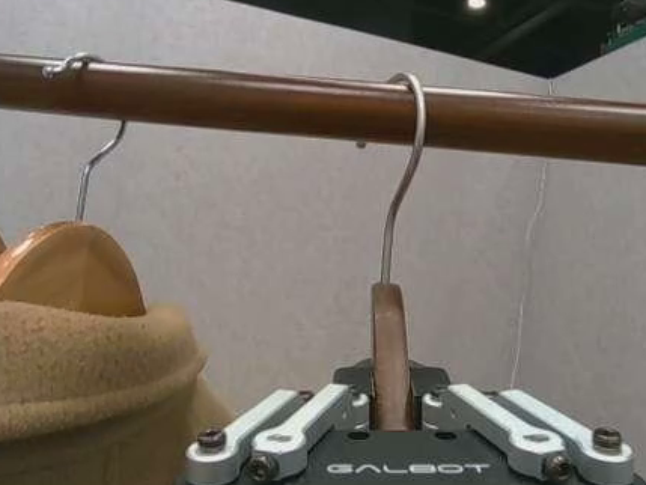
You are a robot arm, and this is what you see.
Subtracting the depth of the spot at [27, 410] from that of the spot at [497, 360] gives 1.97 metres.
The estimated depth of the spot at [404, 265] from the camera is 2.09 metres.
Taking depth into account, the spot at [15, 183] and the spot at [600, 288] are 1.76 metres apart.
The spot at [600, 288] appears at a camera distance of 1.70 metres.
